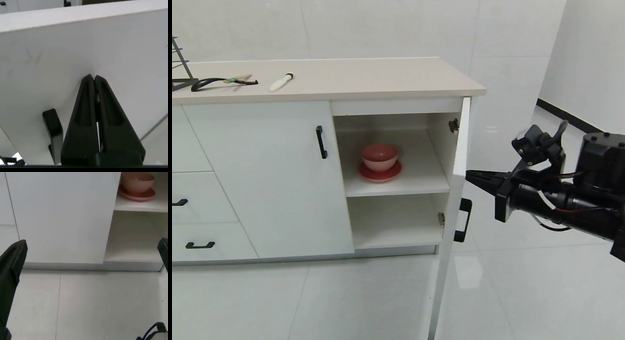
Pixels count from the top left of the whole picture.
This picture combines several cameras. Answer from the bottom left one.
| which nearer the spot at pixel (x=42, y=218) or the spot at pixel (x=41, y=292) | the spot at pixel (x=42, y=218) |
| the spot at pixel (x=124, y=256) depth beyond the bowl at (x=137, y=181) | 18.7 centimeters |
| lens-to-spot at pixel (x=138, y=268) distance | 98.0 centimeters |
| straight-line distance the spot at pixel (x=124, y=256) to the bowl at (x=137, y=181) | 35.8 centimeters |
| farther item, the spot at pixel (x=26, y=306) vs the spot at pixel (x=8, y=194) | the spot at pixel (x=26, y=306) |
